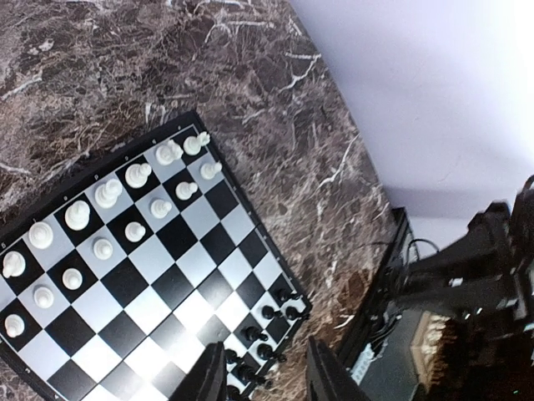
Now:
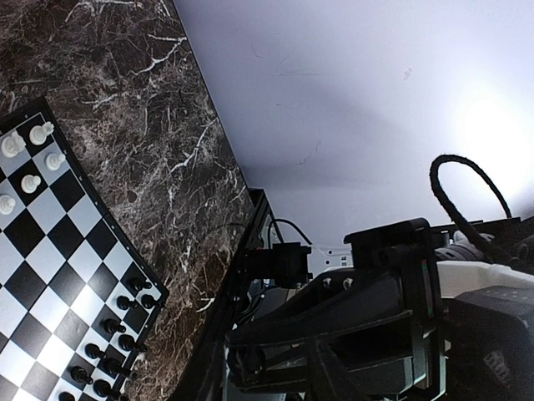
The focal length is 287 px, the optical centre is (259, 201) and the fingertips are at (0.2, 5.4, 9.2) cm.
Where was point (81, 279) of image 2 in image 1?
[229, 286]
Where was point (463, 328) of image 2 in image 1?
out of view
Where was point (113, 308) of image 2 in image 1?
[256, 317]
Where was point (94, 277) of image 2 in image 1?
[243, 285]
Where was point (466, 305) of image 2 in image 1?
out of view
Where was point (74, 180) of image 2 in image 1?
[228, 190]
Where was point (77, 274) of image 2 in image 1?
[226, 280]
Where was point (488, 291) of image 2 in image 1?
out of view
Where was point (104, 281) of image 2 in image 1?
[252, 289]
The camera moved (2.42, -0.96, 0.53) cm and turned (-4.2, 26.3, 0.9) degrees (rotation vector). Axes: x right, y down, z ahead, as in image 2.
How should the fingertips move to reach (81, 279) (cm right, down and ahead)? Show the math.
Same point in image 1: (229, 286)
Lens distortion: too large to triangulate
Depth: about 23.7 cm
Right of the camera: about -17.5 cm
Down from the camera: about 7.6 cm
From the fingertips = (right, down, depth) - fingertips = (-17.5, 7.6, 23.7) - (0.2, 5.4, 9.2) = (-17.7, 2.2, 14.5) cm
If I closed now, would that point be between the fingertips? no
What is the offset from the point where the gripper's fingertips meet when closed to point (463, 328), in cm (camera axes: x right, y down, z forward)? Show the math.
Same point in image 1: out of view, so can't triangulate
Depth: about 7.9 cm
Right of the camera: about 7.4 cm
Down from the camera: about 4.6 cm
From the fingertips = (right, down, depth) - fingertips = (7.4, 4.6, 7.9) - (0.2, 5.4, 9.2) = (7.2, -0.8, -1.3) cm
If I closed now, would that point be between the fingertips? no
